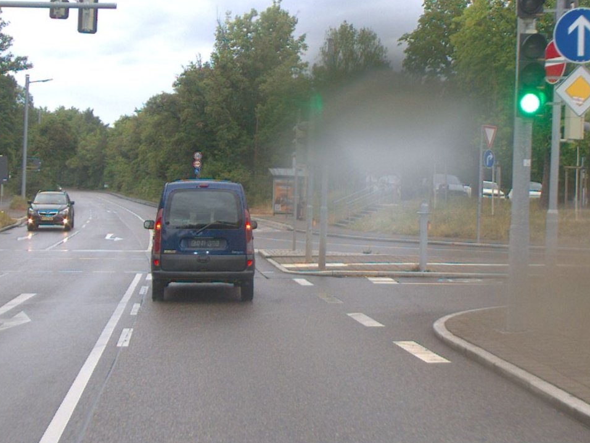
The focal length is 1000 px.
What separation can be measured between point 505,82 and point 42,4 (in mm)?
21973

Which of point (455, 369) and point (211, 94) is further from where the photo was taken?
point (211, 94)

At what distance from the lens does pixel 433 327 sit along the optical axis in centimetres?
1235

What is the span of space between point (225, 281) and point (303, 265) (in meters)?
7.22

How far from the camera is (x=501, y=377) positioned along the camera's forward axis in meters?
8.78

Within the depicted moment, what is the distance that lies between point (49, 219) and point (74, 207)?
2284 millimetres

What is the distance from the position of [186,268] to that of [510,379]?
22.6 feet

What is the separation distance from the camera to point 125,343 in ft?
35.3

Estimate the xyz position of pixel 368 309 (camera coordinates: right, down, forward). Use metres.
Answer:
(1.06, 1.21, 14.44)

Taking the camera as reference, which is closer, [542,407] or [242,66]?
[542,407]

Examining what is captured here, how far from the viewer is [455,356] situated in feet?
32.8

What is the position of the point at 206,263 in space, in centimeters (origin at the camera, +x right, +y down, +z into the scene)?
(-130, 59, 1462)

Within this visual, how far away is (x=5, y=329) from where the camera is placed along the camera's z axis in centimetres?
1186

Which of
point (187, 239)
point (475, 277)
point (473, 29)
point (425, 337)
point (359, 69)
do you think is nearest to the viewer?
point (425, 337)

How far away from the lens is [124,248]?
1129 inches

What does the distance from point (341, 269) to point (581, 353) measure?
11696 millimetres

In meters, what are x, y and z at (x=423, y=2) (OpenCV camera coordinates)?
(6.38, -10.35, 49.37)

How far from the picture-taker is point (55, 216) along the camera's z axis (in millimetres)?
41502

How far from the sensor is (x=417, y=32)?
4917 centimetres

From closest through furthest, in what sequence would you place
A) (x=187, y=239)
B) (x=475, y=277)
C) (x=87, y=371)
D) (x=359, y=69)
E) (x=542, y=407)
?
1. (x=542, y=407)
2. (x=87, y=371)
3. (x=187, y=239)
4. (x=475, y=277)
5. (x=359, y=69)

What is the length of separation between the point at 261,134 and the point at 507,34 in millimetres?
35832

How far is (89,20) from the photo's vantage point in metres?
23.1
